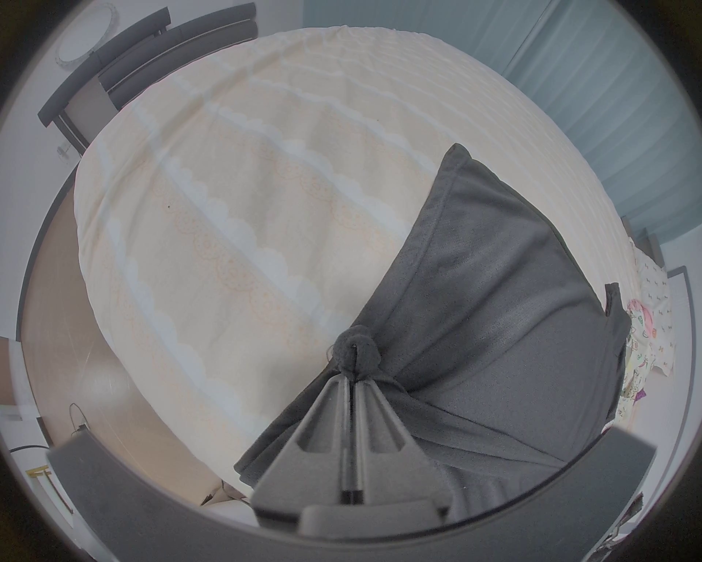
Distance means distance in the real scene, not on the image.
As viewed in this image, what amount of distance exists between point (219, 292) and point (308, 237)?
0.210 ft

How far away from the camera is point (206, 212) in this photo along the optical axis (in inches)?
4.25

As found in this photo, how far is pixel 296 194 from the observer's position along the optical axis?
0.399 ft

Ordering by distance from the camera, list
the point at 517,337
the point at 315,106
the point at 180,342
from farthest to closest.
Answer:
the point at 315,106 → the point at 517,337 → the point at 180,342

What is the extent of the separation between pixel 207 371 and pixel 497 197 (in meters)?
0.27

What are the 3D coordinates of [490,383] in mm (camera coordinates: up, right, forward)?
(-72, 99, 106)

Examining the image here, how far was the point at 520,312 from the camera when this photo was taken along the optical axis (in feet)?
0.41

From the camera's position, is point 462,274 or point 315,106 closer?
point 462,274

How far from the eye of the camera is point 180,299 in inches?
3.69

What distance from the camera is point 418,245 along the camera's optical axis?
0.12 metres

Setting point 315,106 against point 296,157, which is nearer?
point 296,157

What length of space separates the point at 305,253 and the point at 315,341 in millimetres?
53

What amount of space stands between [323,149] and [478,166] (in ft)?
0.48

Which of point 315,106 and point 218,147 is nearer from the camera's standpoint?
point 218,147

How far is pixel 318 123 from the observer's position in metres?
0.14

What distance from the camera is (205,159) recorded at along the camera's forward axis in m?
0.12

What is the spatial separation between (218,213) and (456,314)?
0.567 ft

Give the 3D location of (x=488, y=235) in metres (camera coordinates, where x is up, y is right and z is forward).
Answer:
(0.038, 0.113, 0.133)

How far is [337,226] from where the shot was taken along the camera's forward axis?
0.12 metres

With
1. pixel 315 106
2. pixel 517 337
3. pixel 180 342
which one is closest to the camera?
pixel 180 342

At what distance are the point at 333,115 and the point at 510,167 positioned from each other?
0.23 meters

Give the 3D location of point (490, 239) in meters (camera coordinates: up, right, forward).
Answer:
(0.034, 0.114, 0.132)

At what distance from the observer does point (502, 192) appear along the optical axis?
0.489 feet
